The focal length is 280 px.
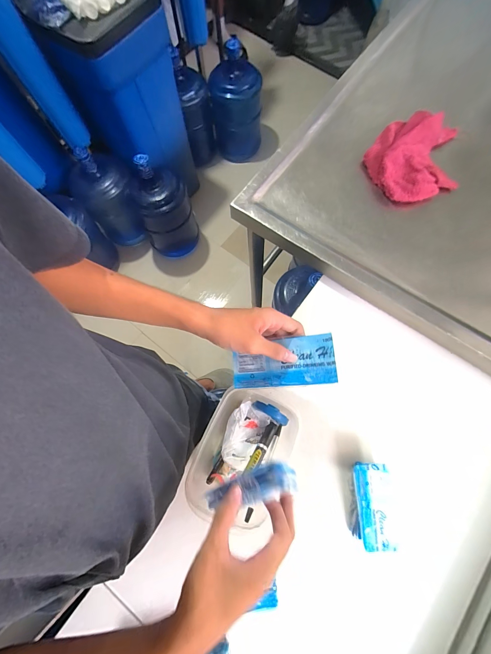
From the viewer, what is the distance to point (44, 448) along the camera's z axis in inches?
7.12

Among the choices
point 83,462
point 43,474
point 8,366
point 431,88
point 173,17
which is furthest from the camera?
point 173,17

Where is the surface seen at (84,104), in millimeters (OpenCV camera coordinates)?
(-571, -792, 1000)

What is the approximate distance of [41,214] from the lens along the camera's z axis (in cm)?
23.0

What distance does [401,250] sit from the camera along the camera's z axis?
18.74 inches

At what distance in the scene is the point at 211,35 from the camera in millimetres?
1704

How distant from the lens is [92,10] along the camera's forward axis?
0.774 metres

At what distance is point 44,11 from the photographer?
774mm

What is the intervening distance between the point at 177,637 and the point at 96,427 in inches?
7.44

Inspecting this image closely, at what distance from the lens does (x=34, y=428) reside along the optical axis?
170mm

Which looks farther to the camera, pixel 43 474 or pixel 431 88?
pixel 431 88

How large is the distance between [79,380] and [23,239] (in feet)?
0.446

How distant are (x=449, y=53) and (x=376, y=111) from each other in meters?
0.244

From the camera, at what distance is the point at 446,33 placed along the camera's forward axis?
2.008ft

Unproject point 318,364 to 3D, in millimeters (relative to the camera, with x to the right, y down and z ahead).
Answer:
(89, 46, 343)

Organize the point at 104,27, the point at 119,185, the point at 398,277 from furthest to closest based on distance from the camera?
the point at 119,185 > the point at 104,27 > the point at 398,277

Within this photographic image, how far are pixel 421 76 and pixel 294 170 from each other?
1.200 feet

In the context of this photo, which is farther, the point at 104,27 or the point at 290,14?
the point at 290,14

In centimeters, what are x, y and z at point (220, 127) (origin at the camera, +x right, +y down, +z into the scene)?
(-12.1, -97.5, 137.4)

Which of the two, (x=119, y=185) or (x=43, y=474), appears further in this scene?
(x=119, y=185)

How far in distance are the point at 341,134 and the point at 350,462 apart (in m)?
0.605

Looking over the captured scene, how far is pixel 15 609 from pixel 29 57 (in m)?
1.347

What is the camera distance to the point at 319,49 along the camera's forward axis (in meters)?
1.562
